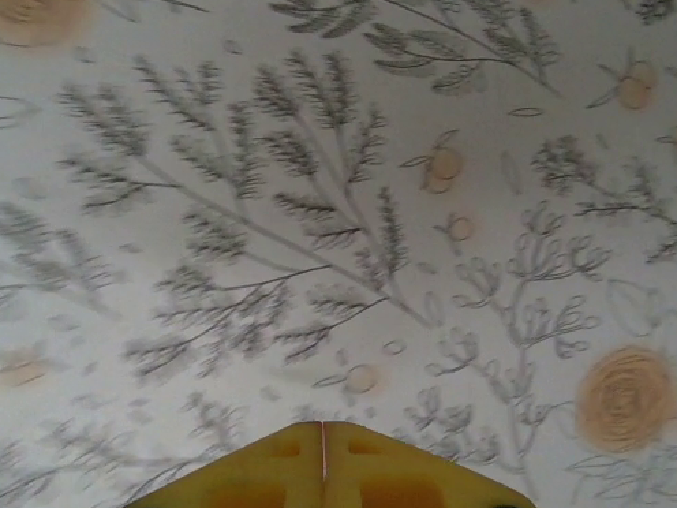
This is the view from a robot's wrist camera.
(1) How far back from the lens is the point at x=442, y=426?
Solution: 17.4 cm.
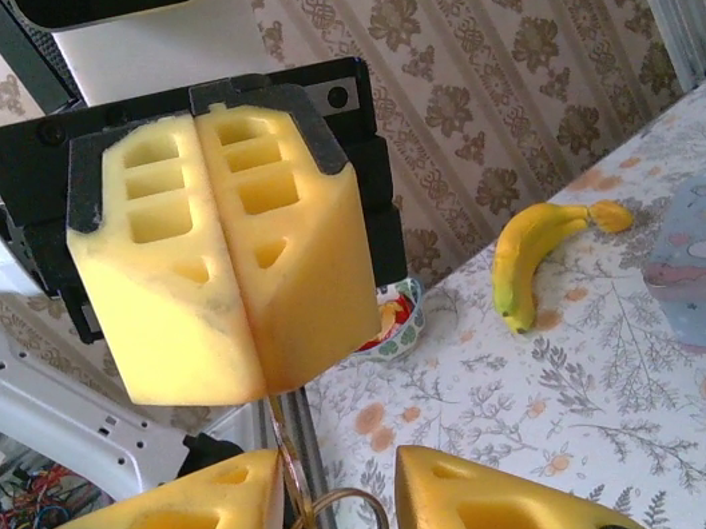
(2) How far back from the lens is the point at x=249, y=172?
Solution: 9.4 cm.
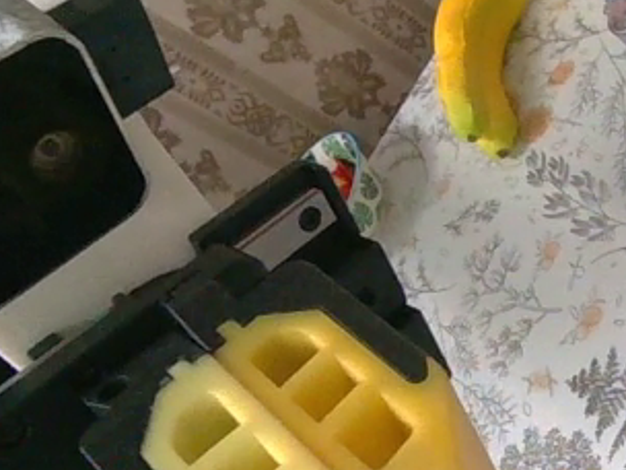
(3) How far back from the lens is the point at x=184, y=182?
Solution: 18.0 cm.
